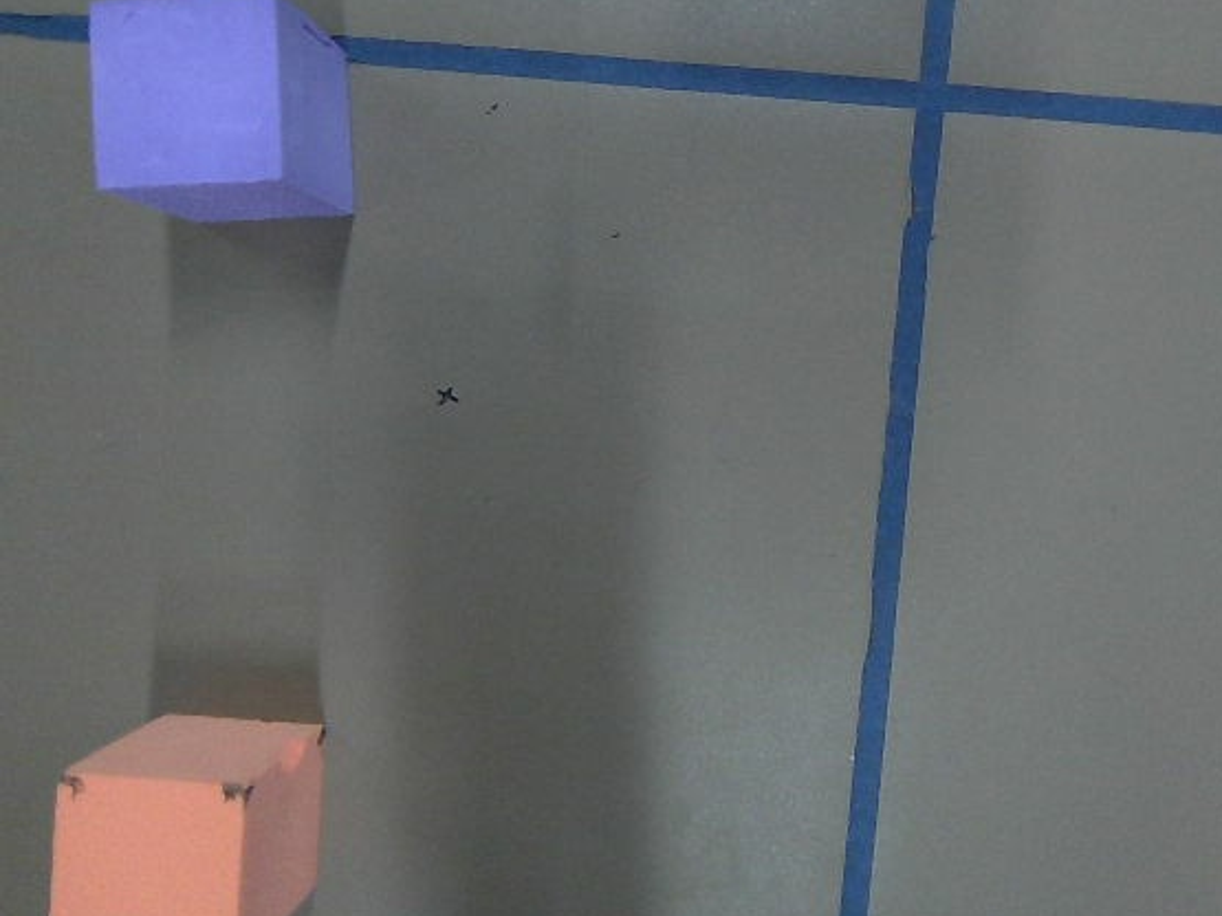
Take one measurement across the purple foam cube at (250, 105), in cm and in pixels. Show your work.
True span: about 8.1 cm
Edges: (91, 112), (348, 101)
Apparent span = sqrt((348 - 91)^2 + (112 - 101)^2) = 257 px
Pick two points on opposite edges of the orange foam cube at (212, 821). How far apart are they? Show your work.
True span: about 8.6 cm
Edges: (53, 821), (320, 821)
Apparent span = 320 - 53 = 267 px
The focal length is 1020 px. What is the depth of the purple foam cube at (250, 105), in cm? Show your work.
Distance from the camera = focal length * true span / apparent span = 1020 * 8.1 / 257 = 32.1 cm
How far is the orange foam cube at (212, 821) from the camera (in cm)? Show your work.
Distance from the camera = focal length * true span / apparent span = 1020 * 8.6 / 267 = 32.9 cm
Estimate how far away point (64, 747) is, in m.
0.376
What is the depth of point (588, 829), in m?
0.371
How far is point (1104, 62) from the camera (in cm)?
36.9
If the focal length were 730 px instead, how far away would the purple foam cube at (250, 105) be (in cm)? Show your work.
Distance from the camera = focal length * true span / apparent span = 730 * 8.1 / 257 = 23.0 cm
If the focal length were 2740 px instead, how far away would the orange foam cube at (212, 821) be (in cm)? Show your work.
Distance from the camera = focal length * true span / apparent span = 2740 * 8.6 / 267 = 88.3 cm
